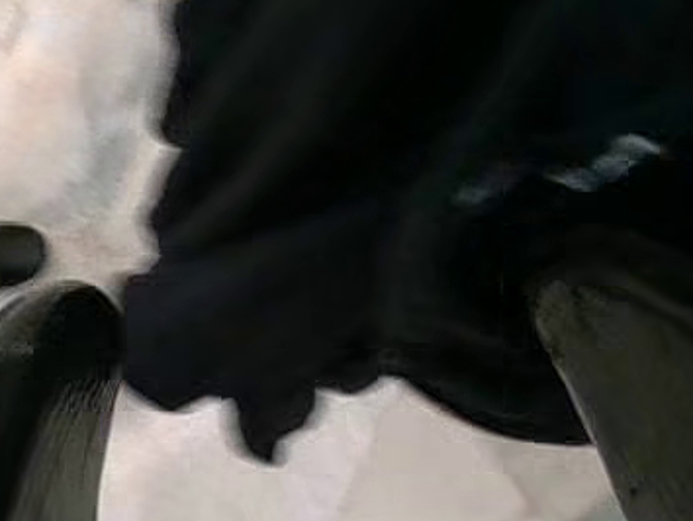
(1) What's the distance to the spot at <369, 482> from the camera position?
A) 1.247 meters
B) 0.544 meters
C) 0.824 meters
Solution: C)
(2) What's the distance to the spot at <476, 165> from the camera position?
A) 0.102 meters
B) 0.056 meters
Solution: A)
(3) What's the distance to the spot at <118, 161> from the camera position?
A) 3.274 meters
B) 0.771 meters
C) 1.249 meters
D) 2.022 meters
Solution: B)
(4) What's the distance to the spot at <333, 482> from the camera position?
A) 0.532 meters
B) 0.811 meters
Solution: B)
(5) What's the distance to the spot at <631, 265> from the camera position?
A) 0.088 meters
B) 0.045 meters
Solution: A)
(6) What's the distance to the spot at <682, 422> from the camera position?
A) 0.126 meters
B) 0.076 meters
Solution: B)
